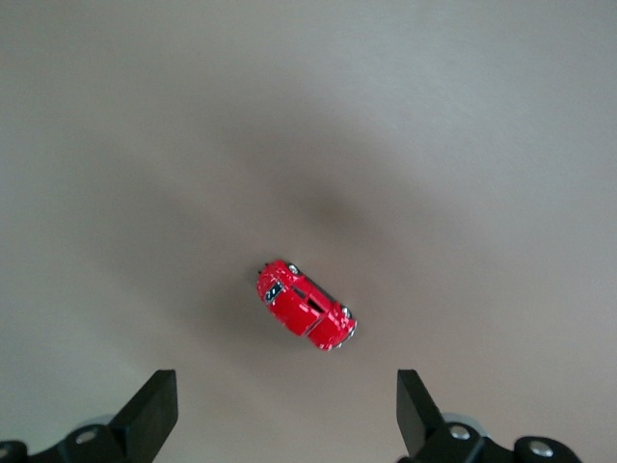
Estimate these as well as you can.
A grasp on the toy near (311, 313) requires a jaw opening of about 5 centimeters.
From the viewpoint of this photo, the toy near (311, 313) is 34 centimeters away.
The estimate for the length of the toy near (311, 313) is 10 centimeters.
